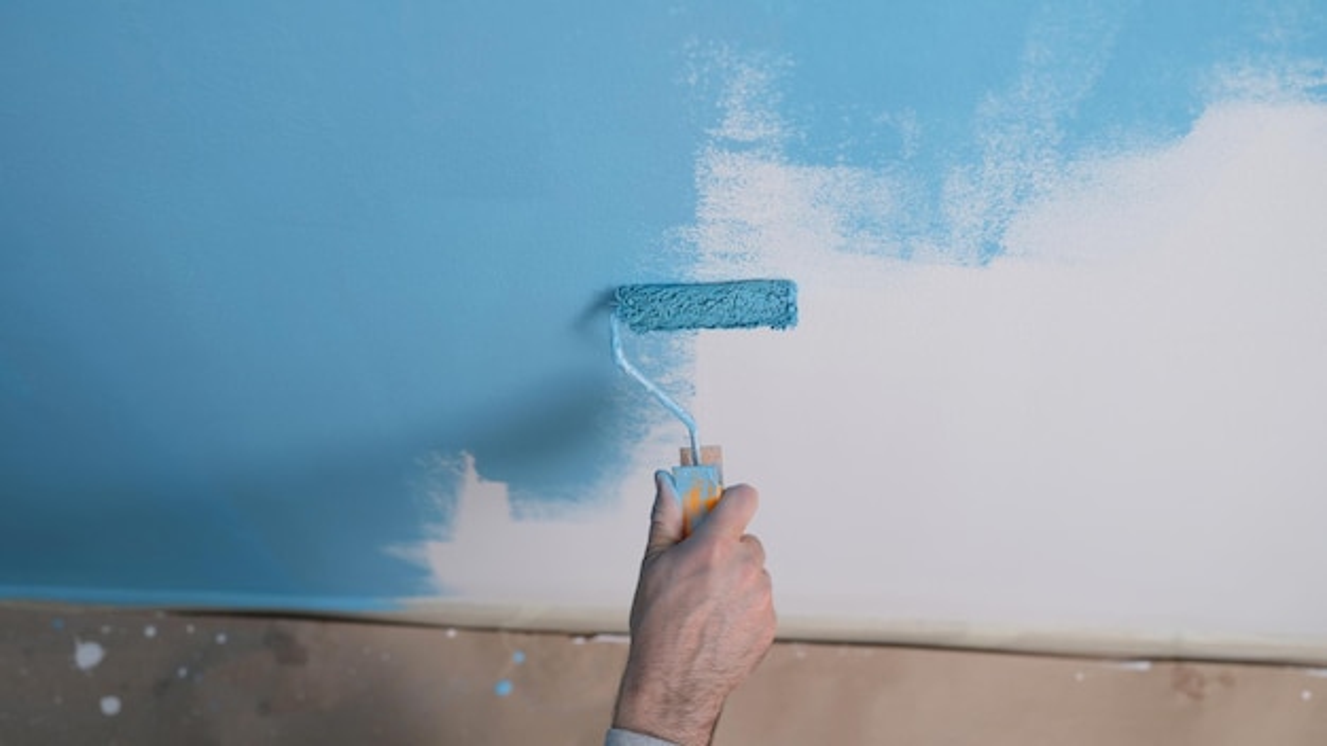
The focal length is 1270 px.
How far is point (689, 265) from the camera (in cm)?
73.3
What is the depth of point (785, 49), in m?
0.624
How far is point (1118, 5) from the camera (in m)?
0.597
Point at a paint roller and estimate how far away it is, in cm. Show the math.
Location: (692, 318)
Edge pixels: (683, 530), (704, 282)
Span in the image = sqrt((704 - 683)^2 + (530 - 282)^2) = 249 px
True span ≈ 14.6 cm
Depth = focal length * true span / span in the image = 1270 * 14.6 / 249 = 74.5 cm
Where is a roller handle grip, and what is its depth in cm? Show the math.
Location: (698, 486)
Edge pixels: (689, 535), (706, 446)
Span in the image = sqrt((706 - 689)^2 + (535 - 446)^2) = 91 px
True span ≈ 5.4 cm
Depth = focal length * true span / span in the image = 1270 * 5.4 / 91 = 75.4 cm
